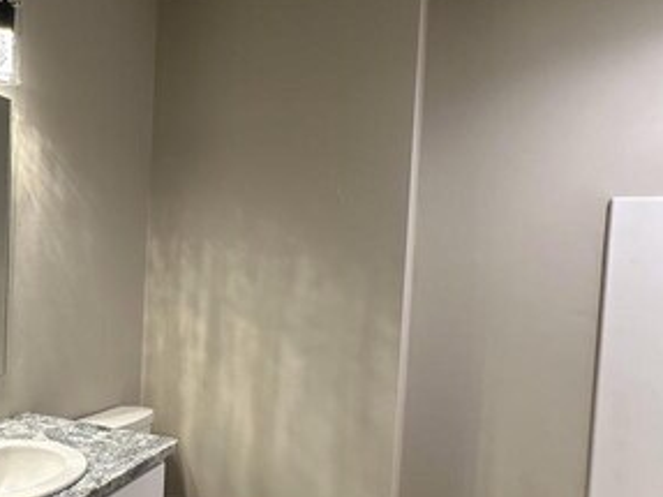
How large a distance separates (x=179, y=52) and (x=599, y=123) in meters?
1.73

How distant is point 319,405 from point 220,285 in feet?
2.15

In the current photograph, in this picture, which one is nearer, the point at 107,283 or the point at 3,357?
the point at 3,357

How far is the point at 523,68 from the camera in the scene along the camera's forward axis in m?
2.84

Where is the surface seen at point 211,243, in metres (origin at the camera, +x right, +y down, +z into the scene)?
(-0.54, -0.02, 2.65)

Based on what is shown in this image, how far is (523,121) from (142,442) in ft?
6.65

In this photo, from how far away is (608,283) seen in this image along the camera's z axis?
2.69 meters

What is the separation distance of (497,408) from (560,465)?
1.05 ft

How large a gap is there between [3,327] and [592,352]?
7.40 feet

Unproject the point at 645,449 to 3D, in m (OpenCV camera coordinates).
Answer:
(1.15, 0.78, 2.64)

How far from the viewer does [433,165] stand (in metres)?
2.89

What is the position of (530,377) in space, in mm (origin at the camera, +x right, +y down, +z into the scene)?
(776, 551, 2776)

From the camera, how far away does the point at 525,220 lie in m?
2.81

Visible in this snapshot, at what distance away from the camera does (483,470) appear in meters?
2.78

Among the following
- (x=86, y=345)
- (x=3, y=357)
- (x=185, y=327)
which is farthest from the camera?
(x=185, y=327)

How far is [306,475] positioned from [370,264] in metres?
0.90

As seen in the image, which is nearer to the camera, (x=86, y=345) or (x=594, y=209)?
(x=86, y=345)

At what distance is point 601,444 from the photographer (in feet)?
8.74

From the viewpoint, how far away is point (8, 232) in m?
1.77

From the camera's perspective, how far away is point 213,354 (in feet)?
8.64

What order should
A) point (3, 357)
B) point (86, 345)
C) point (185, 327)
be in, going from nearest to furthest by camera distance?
point (3, 357)
point (86, 345)
point (185, 327)

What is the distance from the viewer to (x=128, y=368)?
2.53 metres

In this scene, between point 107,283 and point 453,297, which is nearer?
point 107,283
